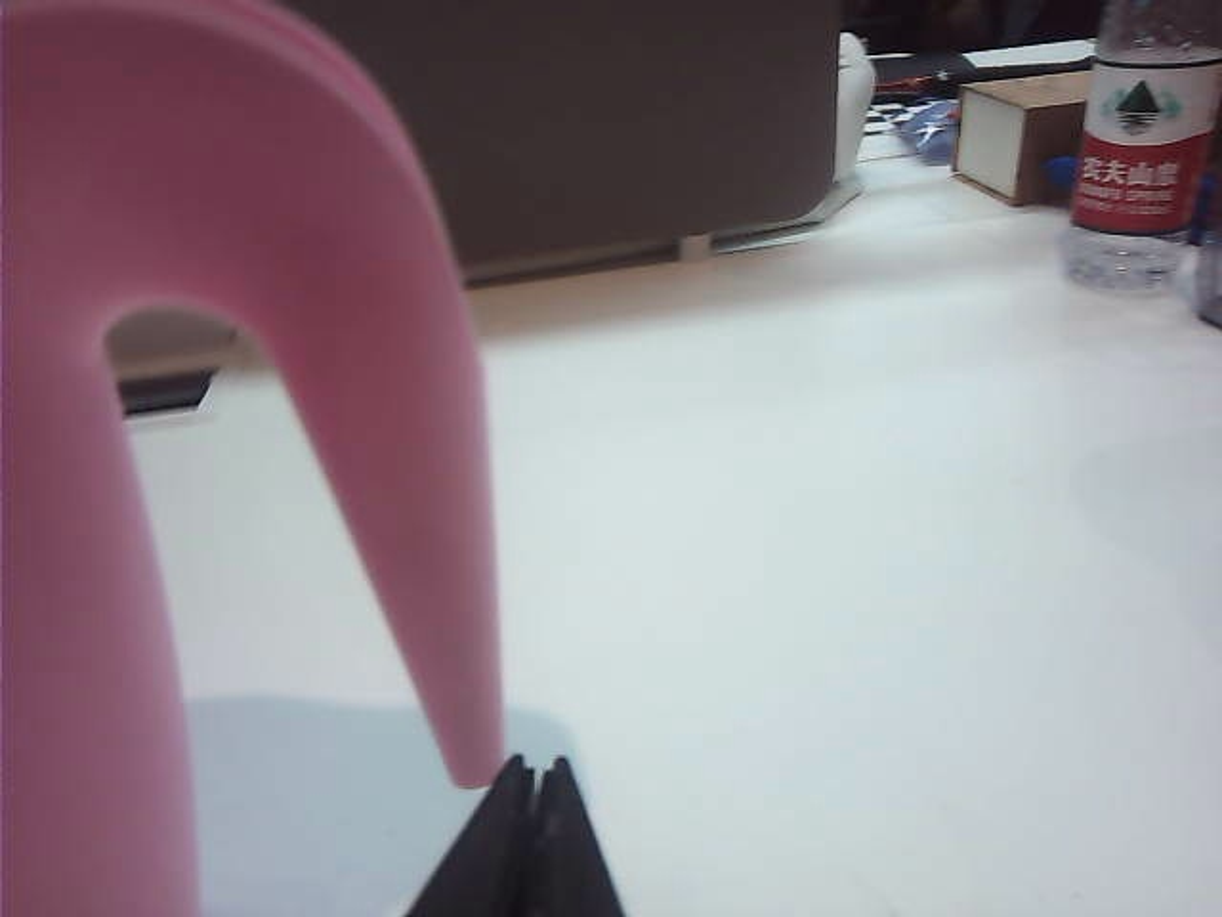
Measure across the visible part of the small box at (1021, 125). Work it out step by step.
True size ~ 10.6 cm
Edge pixels: (1013, 203), (1026, 79)
Size in pixels = sqrt((1026 - 1013)**2 + (203 - 79)**2) = 125 px
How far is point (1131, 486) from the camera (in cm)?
35.8
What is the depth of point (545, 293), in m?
0.608
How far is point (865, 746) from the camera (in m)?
0.256
